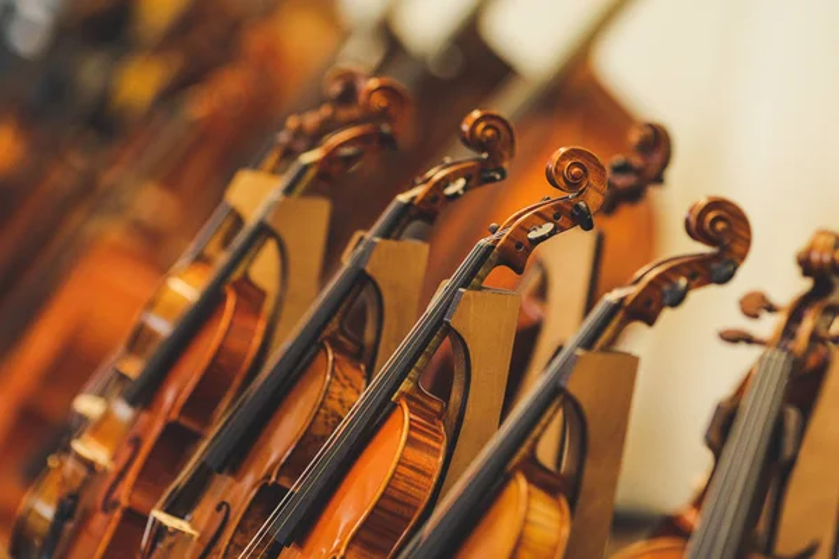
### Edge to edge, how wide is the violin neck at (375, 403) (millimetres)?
21

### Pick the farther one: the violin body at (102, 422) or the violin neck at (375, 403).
violin body

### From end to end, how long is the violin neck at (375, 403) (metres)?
0.253

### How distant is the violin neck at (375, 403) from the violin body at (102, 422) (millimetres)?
503

